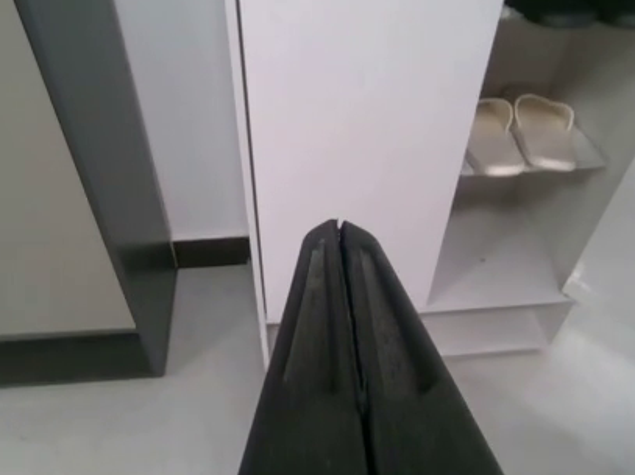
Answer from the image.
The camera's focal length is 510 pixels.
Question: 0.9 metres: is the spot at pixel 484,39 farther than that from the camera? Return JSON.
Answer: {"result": false}

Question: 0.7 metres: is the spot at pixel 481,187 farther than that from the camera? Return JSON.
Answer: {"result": true}

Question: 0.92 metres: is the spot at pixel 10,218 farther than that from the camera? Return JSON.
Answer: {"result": false}

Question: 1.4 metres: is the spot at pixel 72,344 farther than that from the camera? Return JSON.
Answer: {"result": false}

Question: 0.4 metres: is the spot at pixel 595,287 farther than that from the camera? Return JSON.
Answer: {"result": true}

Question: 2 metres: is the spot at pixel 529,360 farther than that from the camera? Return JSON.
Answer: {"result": false}

